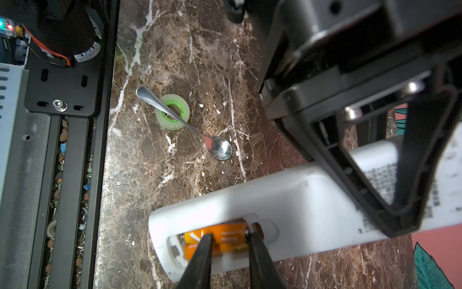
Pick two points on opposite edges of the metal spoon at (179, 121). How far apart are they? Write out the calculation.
True span ≈ 16.1 cm
Edge pixels: (136, 93), (230, 155)
Apparent span = √((230 - 136)² + (155 - 93)²) = 113 px
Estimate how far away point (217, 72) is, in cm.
29.7
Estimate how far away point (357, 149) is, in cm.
8.8
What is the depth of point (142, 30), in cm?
26.0
